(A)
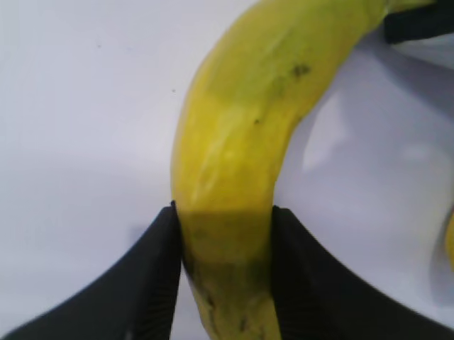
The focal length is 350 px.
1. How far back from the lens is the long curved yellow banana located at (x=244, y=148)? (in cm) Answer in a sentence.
The long curved yellow banana located at (x=244, y=148) sits about 9.1cm away.
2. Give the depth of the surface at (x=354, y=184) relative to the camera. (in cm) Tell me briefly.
Approximately 16.4cm.
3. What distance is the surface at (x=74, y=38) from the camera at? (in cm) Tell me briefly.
Roughly 11.6cm.
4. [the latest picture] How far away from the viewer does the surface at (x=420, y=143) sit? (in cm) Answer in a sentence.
It's 16.7cm away.
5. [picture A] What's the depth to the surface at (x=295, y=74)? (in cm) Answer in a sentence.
The surface at (x=295, y=74) sits about 9.2cm away.
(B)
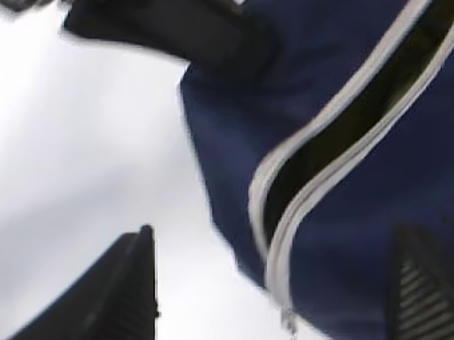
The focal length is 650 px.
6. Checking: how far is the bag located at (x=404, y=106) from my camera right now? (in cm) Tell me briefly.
Around 21.6cm.
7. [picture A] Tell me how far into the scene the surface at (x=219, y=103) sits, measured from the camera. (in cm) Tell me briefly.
9.2cm from the camera.
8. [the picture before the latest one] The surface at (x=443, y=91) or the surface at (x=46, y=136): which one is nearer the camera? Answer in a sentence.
The surface at (x=46, y=136) sits closer.
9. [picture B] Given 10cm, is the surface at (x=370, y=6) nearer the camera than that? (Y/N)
N
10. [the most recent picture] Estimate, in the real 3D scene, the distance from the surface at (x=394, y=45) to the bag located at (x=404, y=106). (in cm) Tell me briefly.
Around 2.1cm.
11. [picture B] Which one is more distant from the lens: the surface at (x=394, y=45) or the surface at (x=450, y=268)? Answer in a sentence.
The surface at (x=394, y=45) sits farther back.
